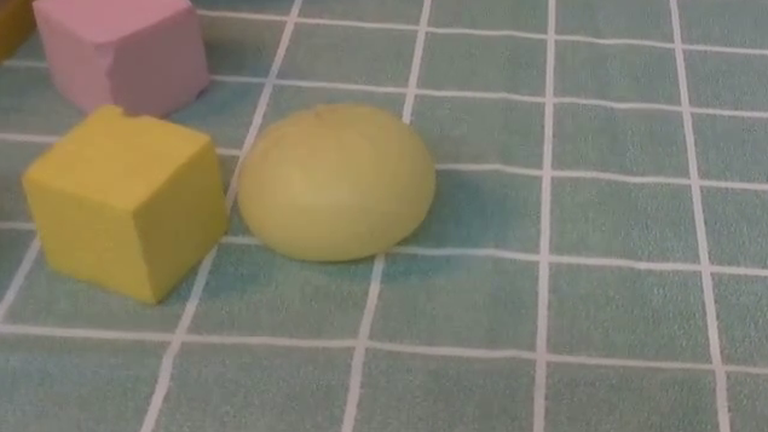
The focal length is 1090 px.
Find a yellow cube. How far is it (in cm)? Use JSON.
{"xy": [125, 189], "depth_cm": 28.5}
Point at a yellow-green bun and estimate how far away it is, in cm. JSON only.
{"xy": [334, 185], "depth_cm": 29.9}
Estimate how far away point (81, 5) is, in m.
0.347
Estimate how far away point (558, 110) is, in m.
0.386
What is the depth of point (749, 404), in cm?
29.1
